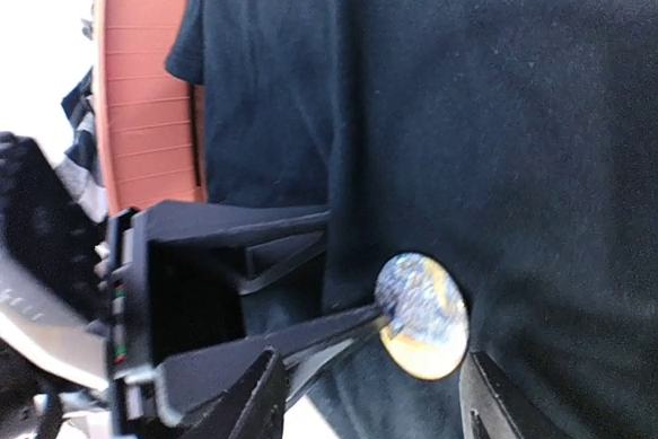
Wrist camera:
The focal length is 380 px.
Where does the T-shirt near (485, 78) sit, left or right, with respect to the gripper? Right.
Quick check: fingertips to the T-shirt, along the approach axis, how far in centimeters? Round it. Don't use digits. Three centimetres.
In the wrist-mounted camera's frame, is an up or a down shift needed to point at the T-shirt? Up.
